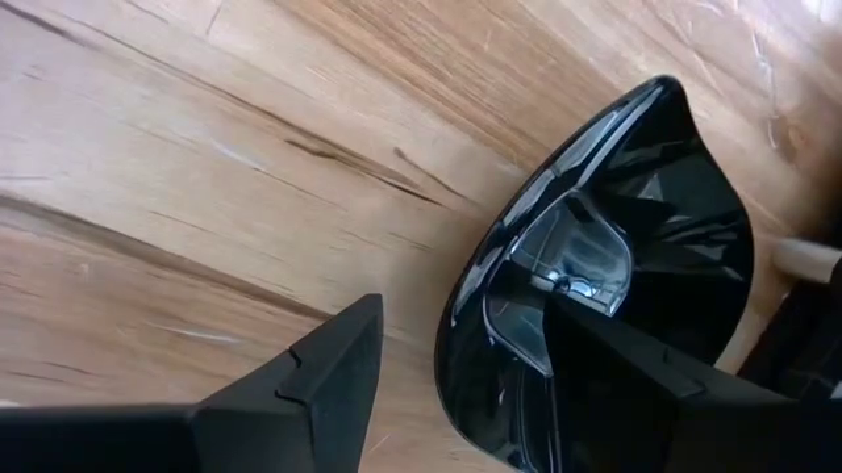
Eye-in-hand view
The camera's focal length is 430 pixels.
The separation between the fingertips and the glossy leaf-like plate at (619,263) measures 40 mm.
